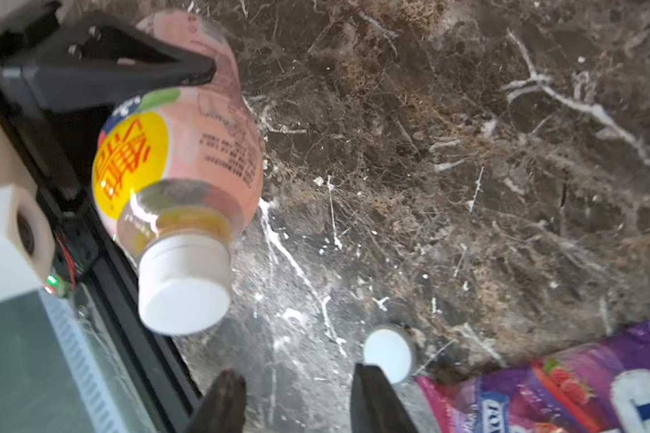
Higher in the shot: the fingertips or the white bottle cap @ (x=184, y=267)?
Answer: the white bottle cap @ (x=184, y=267)
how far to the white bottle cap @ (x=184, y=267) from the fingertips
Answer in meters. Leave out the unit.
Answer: 0.050
